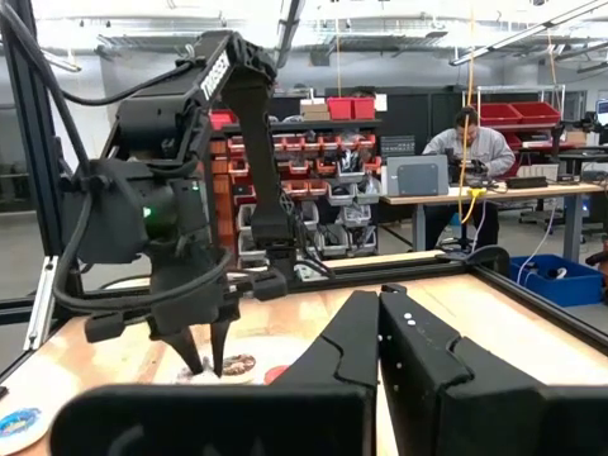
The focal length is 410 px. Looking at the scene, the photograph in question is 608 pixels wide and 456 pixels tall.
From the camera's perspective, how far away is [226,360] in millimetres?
492

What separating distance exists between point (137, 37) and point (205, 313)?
203.05 inches

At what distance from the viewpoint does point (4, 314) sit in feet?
2.262

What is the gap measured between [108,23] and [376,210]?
3.983m

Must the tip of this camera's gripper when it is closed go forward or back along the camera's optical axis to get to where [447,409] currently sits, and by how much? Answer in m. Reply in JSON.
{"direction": "back", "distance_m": 0.053}

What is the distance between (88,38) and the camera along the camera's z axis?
4.746 meters

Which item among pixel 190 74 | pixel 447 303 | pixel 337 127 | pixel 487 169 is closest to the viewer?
pixel 190 74

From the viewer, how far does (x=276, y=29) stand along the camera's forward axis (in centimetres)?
458.0

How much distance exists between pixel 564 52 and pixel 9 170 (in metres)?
6.642

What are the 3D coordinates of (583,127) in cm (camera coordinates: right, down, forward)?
(233.9, -84.5, 323.7)

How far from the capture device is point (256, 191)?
0.691 metres

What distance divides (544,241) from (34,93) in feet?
11.200

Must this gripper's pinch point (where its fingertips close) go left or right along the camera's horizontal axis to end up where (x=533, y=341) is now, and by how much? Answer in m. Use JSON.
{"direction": "right", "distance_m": 0.277}

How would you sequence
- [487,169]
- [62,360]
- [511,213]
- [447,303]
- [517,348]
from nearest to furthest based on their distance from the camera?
[517,348], [62,360], [447,303], [487,169], [511,213]

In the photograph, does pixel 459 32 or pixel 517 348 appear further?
pixel 459 32

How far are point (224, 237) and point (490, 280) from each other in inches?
76.52

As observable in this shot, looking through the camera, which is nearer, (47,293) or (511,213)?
(47,293)

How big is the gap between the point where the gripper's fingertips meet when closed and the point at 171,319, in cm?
28.8

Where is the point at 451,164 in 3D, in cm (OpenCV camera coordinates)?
(92.4, -40.0, 249.5)

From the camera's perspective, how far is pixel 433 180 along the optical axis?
2230 millimetres

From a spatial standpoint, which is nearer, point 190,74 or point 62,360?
point 190,74

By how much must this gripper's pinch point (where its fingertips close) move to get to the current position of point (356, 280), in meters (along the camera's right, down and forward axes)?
(0.078, 0.077, 0.635)

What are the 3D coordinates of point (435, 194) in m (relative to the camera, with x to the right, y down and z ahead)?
(0.733, -0.187, 2.237)

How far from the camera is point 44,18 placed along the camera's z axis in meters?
4.318

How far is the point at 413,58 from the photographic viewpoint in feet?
15.440

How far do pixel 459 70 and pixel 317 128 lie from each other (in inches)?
133.63

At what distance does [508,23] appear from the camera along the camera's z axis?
448.2 cm
